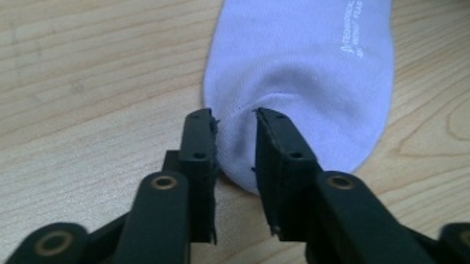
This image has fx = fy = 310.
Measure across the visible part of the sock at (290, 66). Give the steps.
True span: about 8.1 cm
Endpoints: (209, 59), (393, 75)
Apparent span = sqrt((393 - 209)^2 + (75 - 59)^2) = 185 px
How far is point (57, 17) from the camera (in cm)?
13.7
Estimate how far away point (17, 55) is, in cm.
12.7
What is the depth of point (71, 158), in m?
0.113
